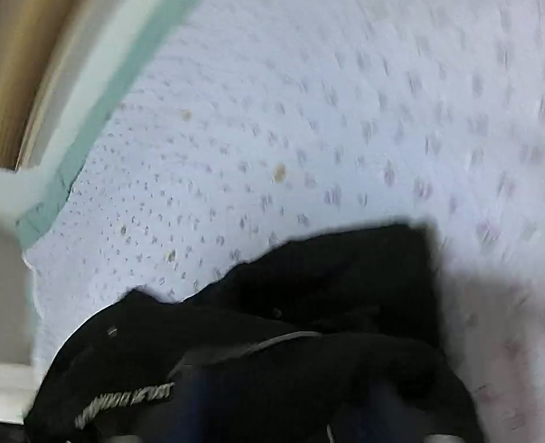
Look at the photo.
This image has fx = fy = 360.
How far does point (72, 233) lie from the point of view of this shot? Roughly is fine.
0.99 meters

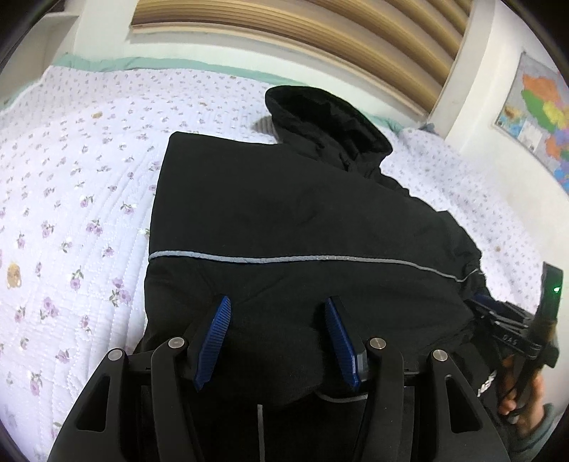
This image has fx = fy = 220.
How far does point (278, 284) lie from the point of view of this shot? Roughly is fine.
0.13 meters

